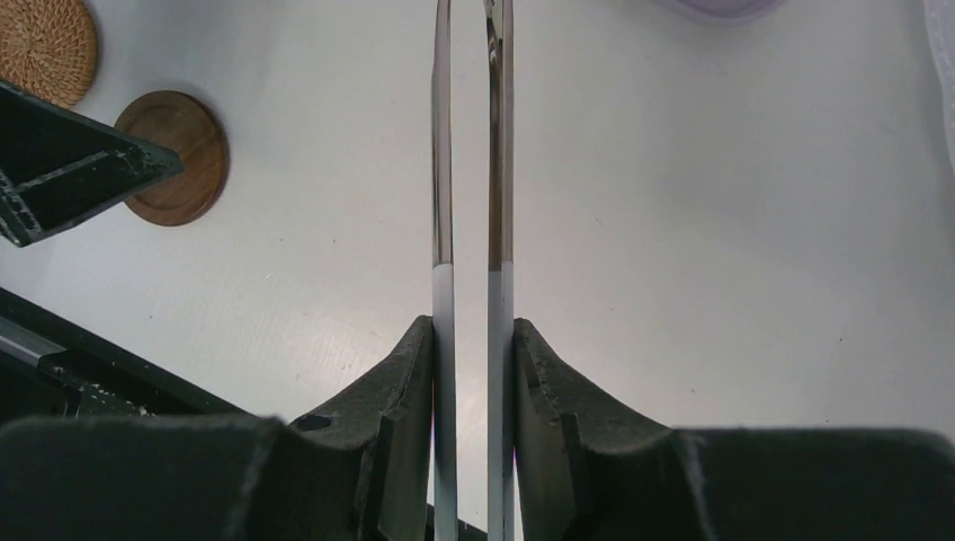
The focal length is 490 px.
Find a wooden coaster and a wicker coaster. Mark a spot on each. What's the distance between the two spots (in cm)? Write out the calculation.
Wooden coaster: pixel (167, 118), depth ≈ 32.1 cm
Wicker coaster: pixel (47, 28), depth ≈ 33.3 cm
Difference across the image ≈ 11.1 cm
Depth difference = 33.3 - 32.1 = 1.2 cm
Distance = sqrt(difference across the image^2 + depth difference^2) = sqrt(11.1^2 + 1.2^2) = 11.2 cm
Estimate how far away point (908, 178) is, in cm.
25.1
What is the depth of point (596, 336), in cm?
28.7
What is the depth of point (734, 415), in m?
0.276
